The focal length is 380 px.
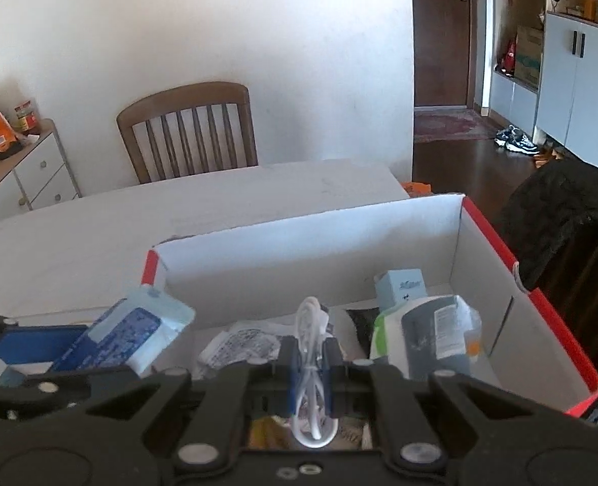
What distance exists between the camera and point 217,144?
1249 millimetres

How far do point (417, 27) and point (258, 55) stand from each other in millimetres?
2003

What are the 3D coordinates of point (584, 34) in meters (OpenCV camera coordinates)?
(1.533, -1.164, 1.377)

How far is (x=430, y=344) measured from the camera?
20.8cm

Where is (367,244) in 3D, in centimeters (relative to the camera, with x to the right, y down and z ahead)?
(6.1, 0.1, 33.4)

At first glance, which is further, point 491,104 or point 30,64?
point 491,104

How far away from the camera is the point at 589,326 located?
0.521m

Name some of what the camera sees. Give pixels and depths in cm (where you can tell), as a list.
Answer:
- wooden chair (190, 134): 123.5 cm
- small pale blue carton (403, 288): 29.2 cm
- sideboard (15, 174): 92.1 cm
- coiled white cable (312, 377)

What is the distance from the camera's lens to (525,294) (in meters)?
0.228

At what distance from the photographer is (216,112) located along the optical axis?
1188 millimetres

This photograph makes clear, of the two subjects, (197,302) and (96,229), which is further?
(96,229)

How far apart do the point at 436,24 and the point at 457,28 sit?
18.3cm

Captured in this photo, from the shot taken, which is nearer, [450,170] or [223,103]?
[223,103]

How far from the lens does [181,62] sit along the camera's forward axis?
1.096m

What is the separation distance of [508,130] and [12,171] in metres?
2.760

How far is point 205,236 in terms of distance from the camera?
0.308m

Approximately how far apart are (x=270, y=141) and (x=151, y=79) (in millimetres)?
474

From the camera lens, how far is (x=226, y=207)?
550mm
